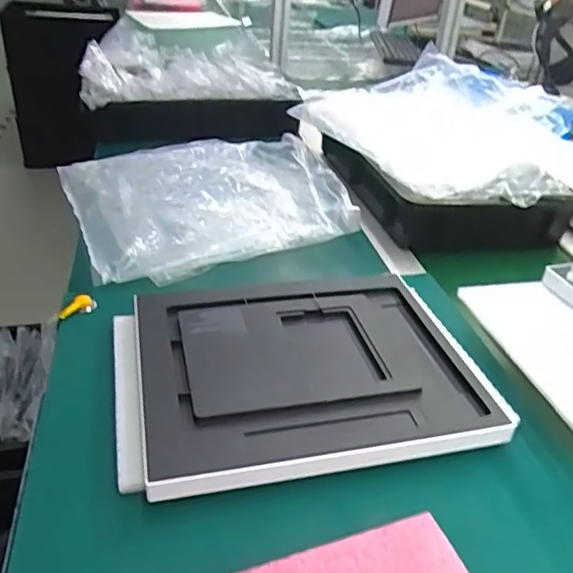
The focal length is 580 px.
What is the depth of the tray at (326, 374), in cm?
55.3
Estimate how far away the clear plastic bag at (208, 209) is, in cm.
87.0
